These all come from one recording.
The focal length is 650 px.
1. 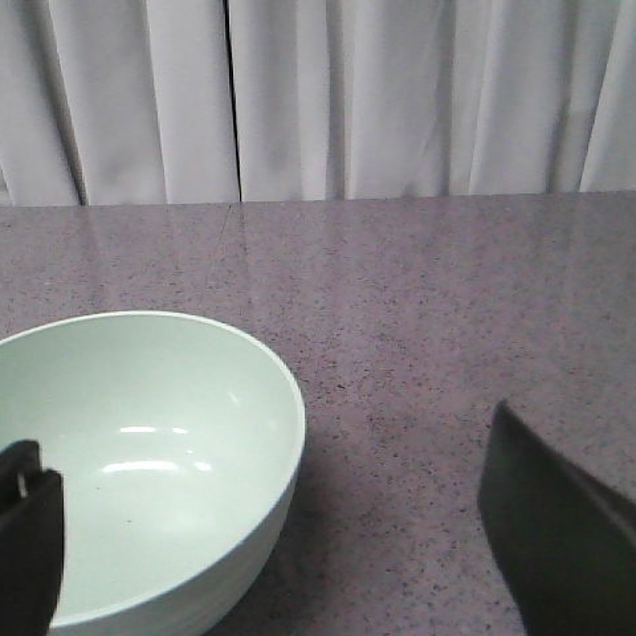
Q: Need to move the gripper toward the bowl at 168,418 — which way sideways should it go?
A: Left.
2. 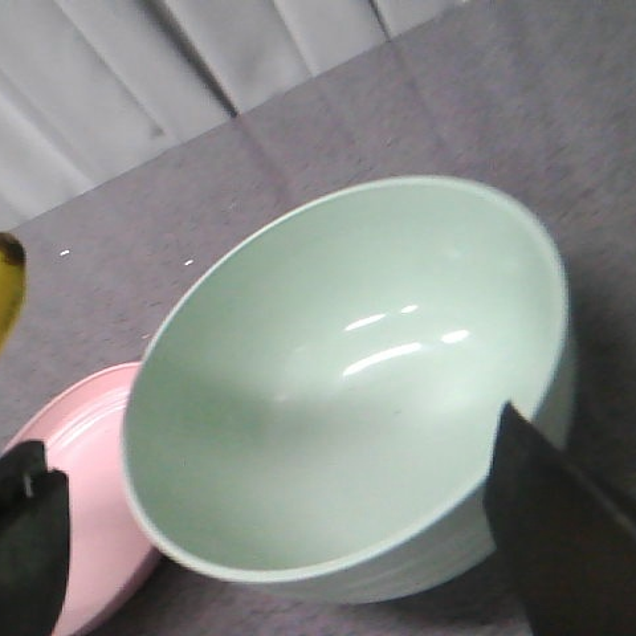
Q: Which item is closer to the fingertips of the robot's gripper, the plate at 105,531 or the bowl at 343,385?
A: The bowl.
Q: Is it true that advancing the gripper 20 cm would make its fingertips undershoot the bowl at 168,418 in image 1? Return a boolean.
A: True
